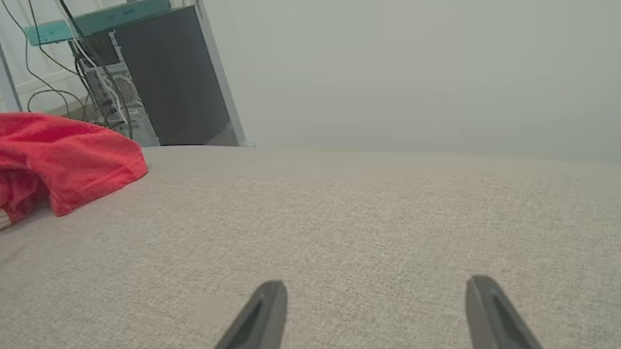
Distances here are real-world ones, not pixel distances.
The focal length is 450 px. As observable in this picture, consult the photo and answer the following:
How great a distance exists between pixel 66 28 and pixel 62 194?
102.2cm

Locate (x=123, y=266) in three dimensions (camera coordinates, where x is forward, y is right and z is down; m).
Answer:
(0.308, -0.123, 0.061)

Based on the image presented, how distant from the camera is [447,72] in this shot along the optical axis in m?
0.653

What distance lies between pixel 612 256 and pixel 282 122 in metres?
0.710

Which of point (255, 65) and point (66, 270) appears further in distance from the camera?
point (255, 65)

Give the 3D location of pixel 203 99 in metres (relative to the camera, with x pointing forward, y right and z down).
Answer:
(1.802, -0.389, -0.268)

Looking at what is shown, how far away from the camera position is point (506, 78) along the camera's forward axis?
1.994ft

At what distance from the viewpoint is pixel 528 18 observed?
566 millimetres

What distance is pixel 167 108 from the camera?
1.603 meters

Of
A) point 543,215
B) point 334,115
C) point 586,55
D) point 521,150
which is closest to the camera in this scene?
point 543,215

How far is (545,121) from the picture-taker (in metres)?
0.598

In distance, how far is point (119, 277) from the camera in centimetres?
29.4

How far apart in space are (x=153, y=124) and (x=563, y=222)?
145.2 centimetres

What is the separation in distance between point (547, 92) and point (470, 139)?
4.93 inches

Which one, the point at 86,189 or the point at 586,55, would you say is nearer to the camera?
the point at 86,189

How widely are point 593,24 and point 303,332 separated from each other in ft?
1.737

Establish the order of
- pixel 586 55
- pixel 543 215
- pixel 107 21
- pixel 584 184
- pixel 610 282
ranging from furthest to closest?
pixel 107 21
pixel 586 55
pixel 584 184
pixel 543 215
pixel 610 282

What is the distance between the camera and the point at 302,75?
31.63 inches

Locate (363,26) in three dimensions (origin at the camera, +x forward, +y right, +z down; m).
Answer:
(0.702, 0.080, -0.214)

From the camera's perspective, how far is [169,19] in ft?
5.350

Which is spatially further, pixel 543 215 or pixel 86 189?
pixel 86 189

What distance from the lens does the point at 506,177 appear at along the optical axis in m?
0.324

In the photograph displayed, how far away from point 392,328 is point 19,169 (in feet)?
1.205
